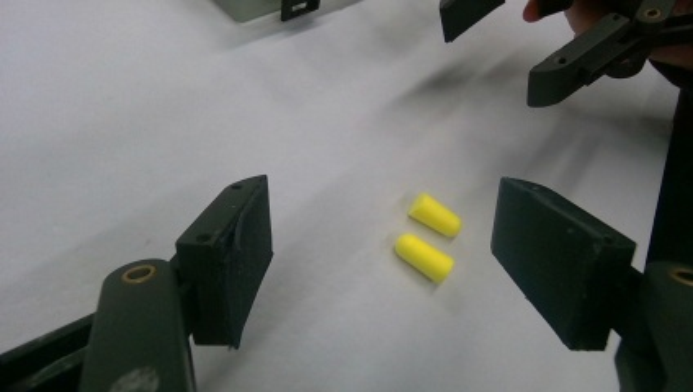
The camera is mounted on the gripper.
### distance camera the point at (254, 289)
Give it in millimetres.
about 87 millimetres

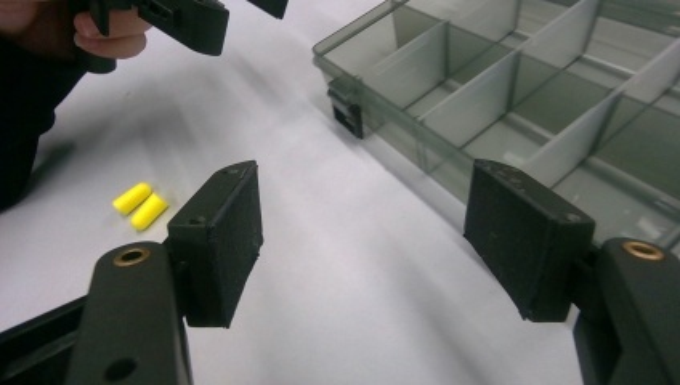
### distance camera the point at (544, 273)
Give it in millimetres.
about 67 millimetres

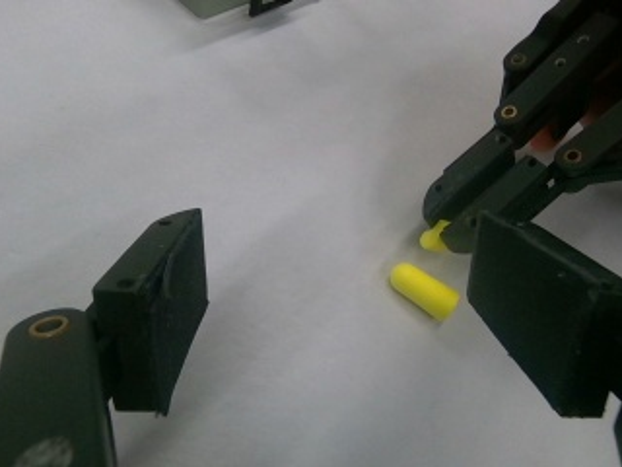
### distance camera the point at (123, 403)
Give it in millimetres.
about 70 millimetres

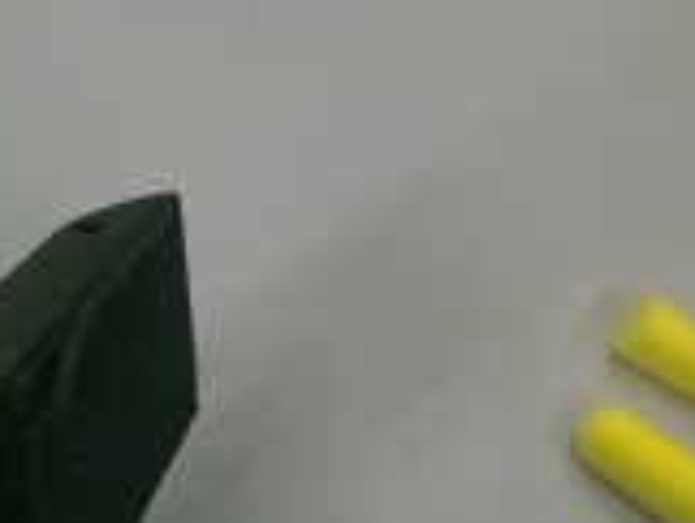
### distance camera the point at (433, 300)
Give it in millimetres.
about 162 millimetres

